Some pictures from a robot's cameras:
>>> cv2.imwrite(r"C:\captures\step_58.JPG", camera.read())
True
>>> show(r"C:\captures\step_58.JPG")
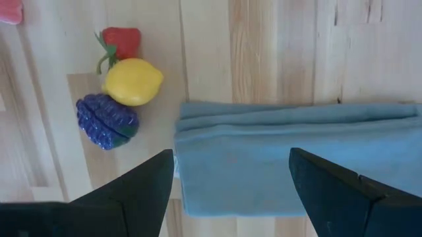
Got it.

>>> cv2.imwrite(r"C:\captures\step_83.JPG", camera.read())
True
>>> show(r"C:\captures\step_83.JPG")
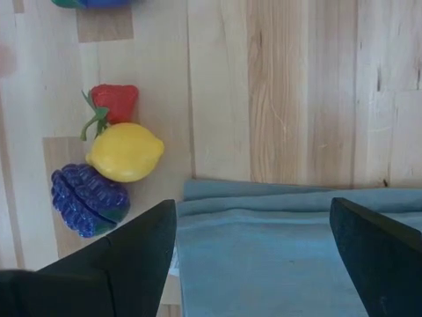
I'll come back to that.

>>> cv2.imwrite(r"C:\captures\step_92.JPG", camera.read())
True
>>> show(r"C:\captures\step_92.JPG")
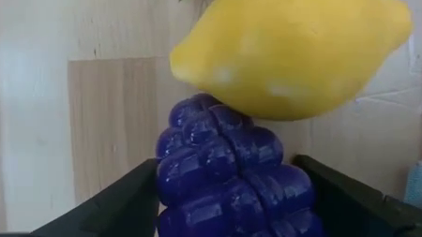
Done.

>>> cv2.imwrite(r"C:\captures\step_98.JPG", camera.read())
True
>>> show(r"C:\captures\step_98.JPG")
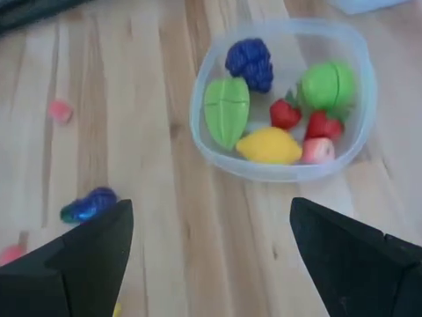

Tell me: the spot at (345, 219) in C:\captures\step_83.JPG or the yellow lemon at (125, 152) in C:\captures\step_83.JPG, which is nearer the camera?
the spot at (345, 219) in C:\captures\step_83.JPG
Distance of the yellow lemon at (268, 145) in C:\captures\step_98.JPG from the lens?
27.3 centimetres
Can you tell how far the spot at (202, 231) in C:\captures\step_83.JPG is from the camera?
22.0 centimetres
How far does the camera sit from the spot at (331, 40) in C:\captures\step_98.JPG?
30.6 centimetres
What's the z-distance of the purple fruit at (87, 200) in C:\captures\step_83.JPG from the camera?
20.4 centimetres
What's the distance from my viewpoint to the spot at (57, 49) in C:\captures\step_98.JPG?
45.0 centimetres
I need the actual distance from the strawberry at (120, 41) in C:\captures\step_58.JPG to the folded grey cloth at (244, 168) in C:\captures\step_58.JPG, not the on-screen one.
16.9 centimetres
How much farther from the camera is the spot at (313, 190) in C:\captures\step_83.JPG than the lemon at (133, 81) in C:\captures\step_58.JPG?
2.9 centimetres
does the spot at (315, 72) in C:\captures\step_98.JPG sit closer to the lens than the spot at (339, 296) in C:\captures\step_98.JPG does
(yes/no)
no
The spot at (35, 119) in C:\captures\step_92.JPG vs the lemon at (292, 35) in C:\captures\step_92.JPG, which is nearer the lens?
the lemon at (292, 35) in C:\captures\step_92.JPG
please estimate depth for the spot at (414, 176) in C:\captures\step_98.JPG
28.3 centimetres
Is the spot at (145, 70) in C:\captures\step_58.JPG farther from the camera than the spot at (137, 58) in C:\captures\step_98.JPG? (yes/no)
no
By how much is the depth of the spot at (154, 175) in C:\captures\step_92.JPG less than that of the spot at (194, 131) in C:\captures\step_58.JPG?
12.3 centimetres
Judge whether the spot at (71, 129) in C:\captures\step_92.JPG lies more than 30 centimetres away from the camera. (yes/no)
no
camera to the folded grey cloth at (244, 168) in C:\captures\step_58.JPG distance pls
22.0 centimetres
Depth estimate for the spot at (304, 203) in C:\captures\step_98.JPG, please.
10.2 centimetres
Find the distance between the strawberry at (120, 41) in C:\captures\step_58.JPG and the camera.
18.8 centimetres
